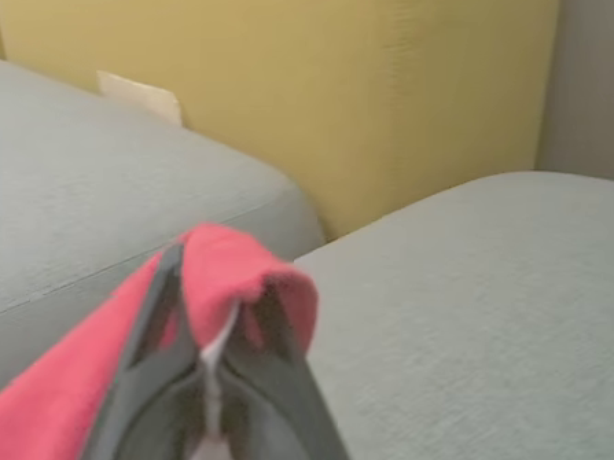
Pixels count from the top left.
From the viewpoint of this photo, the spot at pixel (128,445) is 6.9 centimetres away.
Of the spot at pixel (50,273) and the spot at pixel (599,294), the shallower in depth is the spot at pixel (599,294).
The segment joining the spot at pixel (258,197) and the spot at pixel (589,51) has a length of 45.2 centimetres.
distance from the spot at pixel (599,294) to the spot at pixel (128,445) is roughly 43.9 centimetres
